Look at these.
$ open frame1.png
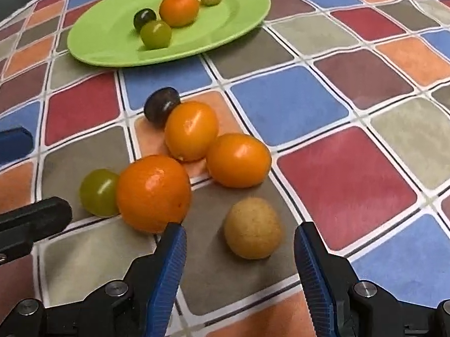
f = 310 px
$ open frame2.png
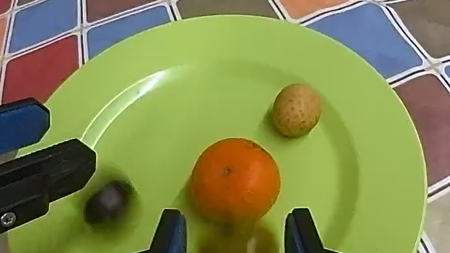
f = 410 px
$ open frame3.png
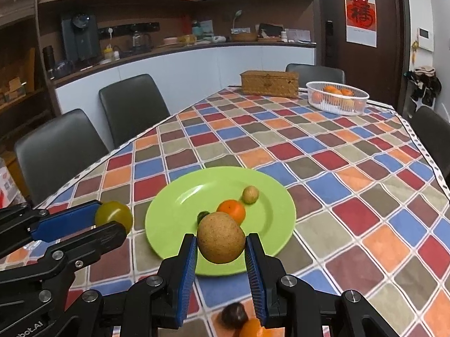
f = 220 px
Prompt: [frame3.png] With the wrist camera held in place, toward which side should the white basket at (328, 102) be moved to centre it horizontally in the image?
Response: left

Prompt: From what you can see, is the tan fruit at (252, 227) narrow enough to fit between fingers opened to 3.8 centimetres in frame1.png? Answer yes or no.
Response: yes

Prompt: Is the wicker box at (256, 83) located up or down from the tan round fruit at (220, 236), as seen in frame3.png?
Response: up

